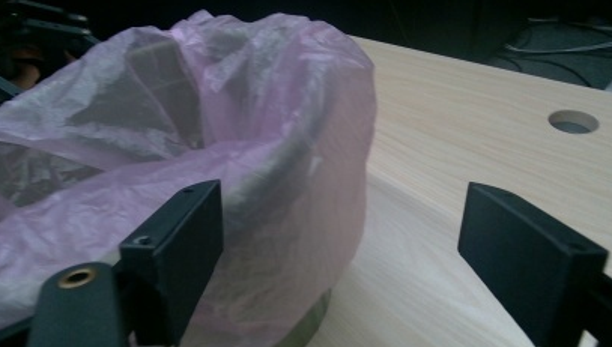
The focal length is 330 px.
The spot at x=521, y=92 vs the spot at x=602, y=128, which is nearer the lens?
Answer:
the spot at x=602, y=128
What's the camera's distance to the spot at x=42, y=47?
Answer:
30.9 cm
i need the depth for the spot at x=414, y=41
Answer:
161.2 cm
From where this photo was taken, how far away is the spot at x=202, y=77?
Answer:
24.8 cm
